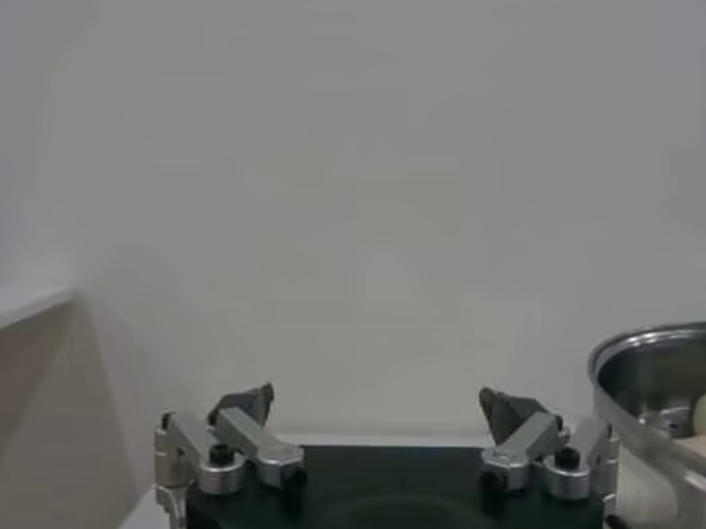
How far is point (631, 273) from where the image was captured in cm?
66.1

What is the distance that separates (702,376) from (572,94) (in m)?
0.374

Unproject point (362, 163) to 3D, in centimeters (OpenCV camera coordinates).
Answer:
(1.2, -12.9, 67.3)

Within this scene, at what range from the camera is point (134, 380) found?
0.748m

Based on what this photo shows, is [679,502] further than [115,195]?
No

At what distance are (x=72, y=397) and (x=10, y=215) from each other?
10.71 inches

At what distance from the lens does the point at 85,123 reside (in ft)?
2.299

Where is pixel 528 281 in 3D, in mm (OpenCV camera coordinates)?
(227, 22, 674)

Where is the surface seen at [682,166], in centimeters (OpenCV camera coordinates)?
(40.7, -12.1, 63.7)

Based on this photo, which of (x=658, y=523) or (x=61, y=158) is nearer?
(x=658, y=523)

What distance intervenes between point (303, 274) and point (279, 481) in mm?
558

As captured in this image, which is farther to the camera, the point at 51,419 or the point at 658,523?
the point at 51,419

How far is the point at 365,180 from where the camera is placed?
67.5 cm

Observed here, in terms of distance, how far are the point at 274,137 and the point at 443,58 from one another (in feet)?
0.767

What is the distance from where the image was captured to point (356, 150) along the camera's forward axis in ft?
2.202

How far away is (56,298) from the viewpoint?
27.69 inches

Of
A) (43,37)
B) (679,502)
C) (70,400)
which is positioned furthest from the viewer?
(70,400)

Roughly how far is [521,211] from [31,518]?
85.7 centimetres

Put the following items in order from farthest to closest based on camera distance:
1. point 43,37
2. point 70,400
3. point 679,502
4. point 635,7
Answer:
point 70,400 → point 43,37 → point 635,7 → point 679,502

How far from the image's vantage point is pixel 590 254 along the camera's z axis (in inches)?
26.08

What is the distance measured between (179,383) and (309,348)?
197mm

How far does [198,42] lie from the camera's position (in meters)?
0.670

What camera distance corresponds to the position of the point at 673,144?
2.081 ft
